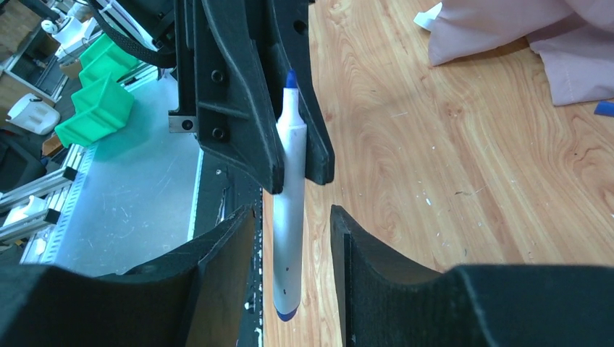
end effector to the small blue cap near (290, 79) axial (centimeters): 2.3
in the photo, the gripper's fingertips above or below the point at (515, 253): above
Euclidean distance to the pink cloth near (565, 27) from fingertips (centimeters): 41.1
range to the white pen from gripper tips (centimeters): 3.1
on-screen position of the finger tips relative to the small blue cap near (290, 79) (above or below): below
